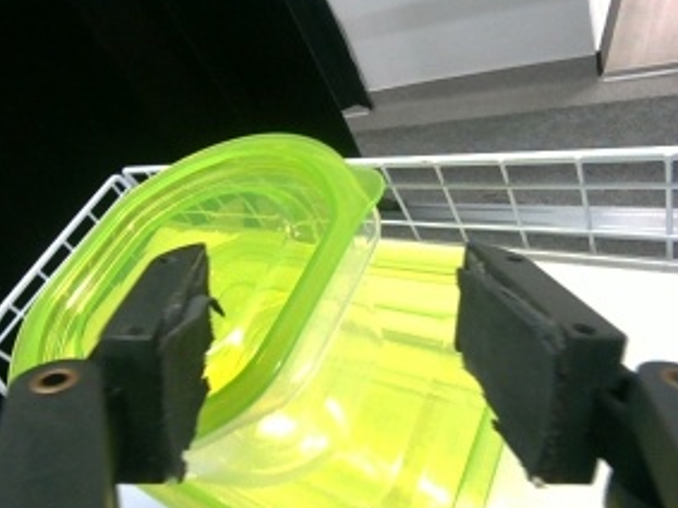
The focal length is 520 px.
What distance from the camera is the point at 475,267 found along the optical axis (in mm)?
95

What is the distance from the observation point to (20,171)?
106.8cm

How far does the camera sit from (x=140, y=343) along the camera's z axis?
7.0 cm

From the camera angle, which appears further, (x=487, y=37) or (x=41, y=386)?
(x=487, y=37)

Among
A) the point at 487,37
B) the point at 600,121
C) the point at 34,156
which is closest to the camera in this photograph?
the point at 34,156

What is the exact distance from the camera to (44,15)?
106.0cm

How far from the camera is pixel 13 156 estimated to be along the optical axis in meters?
1.052

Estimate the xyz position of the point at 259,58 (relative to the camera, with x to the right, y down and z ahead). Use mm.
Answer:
(-208, -508, 1338)

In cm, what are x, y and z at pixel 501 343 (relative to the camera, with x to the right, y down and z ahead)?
(2.6, 1.4, 8.6)

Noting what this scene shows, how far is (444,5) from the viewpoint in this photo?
1619 millimetres

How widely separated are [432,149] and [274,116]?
0.528 m

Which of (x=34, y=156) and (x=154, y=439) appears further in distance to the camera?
(x=34, y=156)

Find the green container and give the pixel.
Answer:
(264, 327)

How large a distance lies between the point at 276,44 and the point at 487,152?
2.285 feet

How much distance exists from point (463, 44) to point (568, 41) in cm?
30.4

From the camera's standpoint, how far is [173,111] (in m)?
1.351

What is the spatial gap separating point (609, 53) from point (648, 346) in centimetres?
174.7

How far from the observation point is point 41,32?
106.3 cm
